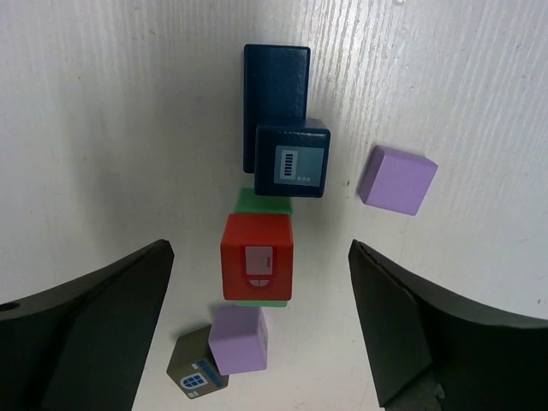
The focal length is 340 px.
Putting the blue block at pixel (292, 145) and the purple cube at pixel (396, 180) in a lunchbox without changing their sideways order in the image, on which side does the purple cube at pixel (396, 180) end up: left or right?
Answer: Right.
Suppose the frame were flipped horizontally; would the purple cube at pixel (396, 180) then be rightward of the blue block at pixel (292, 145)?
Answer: No.
